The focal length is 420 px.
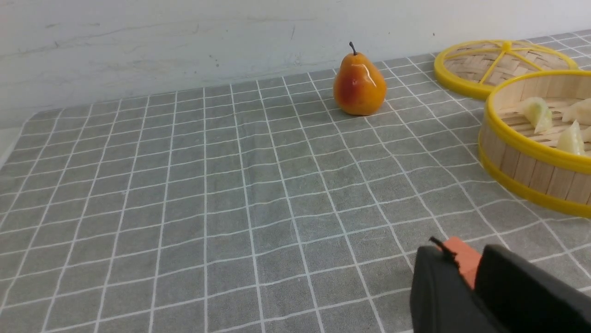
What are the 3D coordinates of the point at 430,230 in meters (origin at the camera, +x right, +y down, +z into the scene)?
(0.135, 0.060, 0.428)

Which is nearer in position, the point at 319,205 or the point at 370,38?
the point at 319,205

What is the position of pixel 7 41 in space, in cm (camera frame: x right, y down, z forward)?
(-46.4, -20.8, 66.5)

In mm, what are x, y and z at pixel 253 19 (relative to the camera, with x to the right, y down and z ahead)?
(-77, -262, 720)

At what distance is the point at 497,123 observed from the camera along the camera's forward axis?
466mm

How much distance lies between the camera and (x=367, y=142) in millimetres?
577

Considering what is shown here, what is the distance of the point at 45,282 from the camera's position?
411 millimetres

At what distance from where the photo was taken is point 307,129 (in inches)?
24.48

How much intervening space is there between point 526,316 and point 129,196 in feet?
1.641

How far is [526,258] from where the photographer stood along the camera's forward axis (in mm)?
392

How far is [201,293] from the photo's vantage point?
386 millimetres

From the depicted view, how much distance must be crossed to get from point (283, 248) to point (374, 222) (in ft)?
0.331

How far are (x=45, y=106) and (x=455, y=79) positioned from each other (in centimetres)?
70.4

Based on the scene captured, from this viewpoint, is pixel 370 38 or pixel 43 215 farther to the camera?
pixel 370 38

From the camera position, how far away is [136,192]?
523mm

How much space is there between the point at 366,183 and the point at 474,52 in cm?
38.9

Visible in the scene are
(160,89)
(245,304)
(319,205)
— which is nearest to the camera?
(245,304)

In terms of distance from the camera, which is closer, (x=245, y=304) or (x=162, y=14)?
(x=245, y=304)

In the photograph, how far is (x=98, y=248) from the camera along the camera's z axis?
44.5 cm

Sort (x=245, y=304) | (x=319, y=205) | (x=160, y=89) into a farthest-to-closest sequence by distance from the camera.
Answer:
(x=160, y=89) > (x=319, y=205) > (x=245, y=304)

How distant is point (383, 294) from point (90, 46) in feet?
2.029

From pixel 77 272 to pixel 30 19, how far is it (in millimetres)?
455

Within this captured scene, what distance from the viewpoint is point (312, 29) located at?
74.8cm
